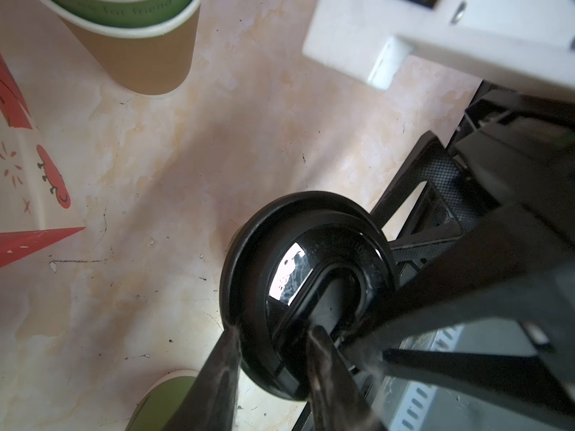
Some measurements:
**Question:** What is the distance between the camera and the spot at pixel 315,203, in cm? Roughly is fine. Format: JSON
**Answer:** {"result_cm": 11}

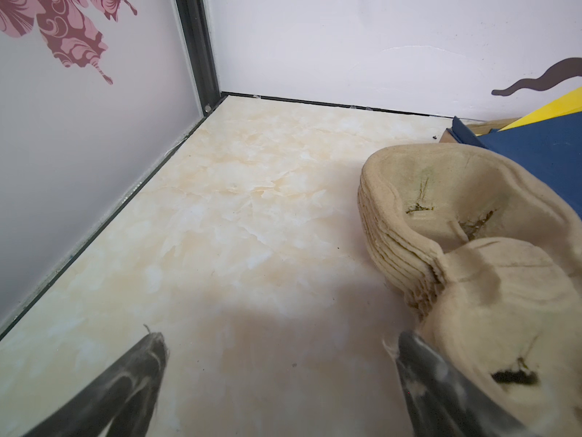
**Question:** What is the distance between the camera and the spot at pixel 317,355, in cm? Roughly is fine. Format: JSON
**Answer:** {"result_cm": 17}

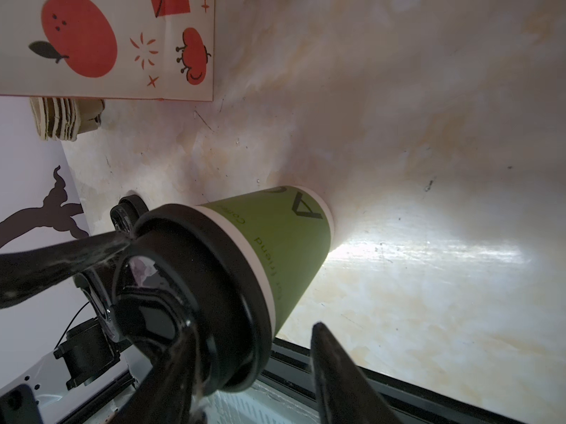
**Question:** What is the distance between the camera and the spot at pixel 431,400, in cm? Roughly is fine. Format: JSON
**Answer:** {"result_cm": 18}

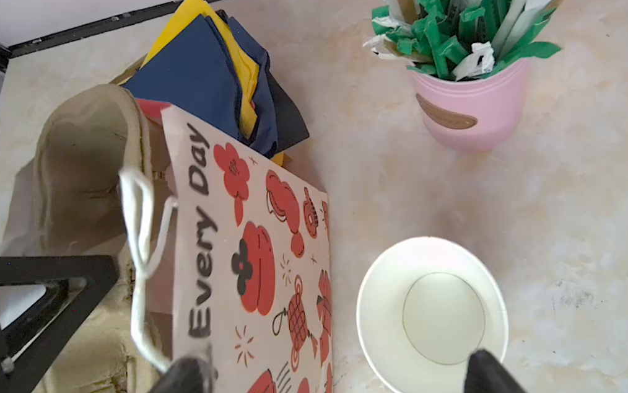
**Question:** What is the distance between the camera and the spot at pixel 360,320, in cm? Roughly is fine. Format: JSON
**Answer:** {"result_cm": 27}

